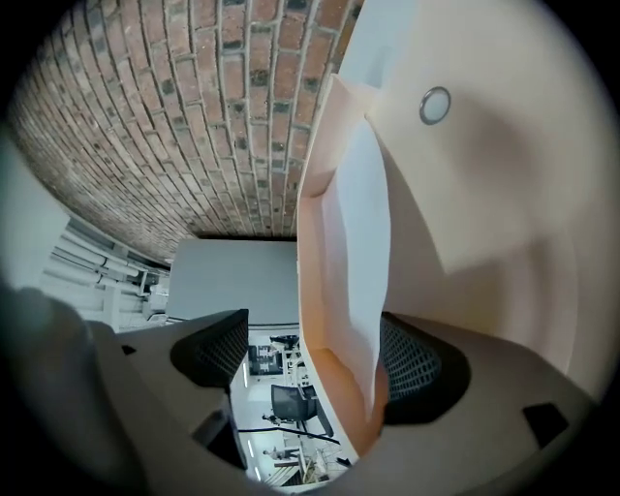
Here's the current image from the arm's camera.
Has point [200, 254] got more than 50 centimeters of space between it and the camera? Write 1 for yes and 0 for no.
1

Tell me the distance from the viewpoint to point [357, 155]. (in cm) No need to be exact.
16 centimeters

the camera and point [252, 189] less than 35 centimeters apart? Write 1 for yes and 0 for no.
0

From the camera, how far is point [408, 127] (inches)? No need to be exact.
3 inches

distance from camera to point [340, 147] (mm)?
178 millimeters

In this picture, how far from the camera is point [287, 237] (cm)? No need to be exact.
104 centimeters

